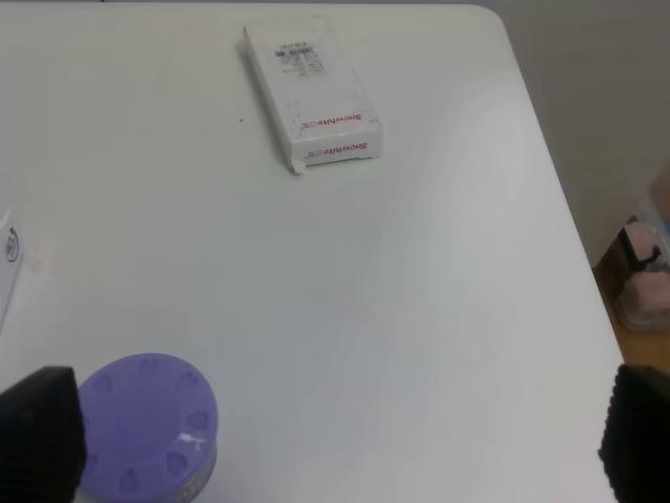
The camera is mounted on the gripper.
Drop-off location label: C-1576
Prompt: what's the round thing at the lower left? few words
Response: container with a purple lid

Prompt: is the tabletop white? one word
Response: Yes

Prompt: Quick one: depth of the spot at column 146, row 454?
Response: About 0.305 meters

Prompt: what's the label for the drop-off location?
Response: The drop-off location label is C-1576.

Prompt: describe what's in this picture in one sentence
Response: A white tabletop with a white Snowhite box near the top, a round container with a purple lid at the lower left, part of a white item at the left edge, and dark gripper tips at both lower sides.

